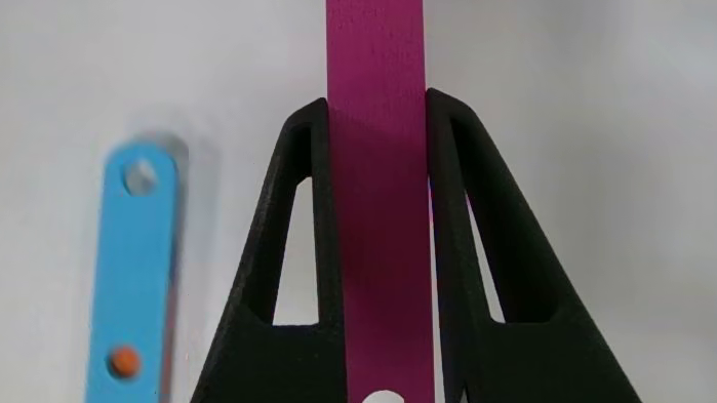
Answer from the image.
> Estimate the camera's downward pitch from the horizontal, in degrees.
89
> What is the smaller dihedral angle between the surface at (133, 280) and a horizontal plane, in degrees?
2
